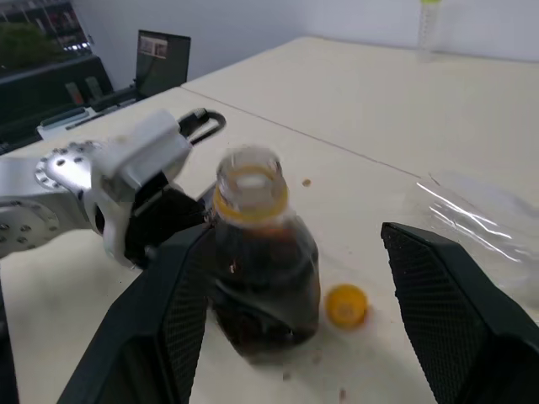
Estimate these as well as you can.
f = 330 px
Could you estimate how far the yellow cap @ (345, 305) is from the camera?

250 millimeters.

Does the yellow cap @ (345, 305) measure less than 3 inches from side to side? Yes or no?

Yes.

